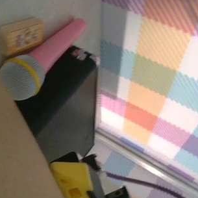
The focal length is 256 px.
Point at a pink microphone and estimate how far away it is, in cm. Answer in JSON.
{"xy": [45, 57], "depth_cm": 32.4}
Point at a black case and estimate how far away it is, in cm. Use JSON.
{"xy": [64, 102], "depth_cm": 35.8}
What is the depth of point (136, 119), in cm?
70.6
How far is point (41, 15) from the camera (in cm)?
32.7
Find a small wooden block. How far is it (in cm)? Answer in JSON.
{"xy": [21, 34], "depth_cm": 29.1}
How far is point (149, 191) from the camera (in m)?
0.824
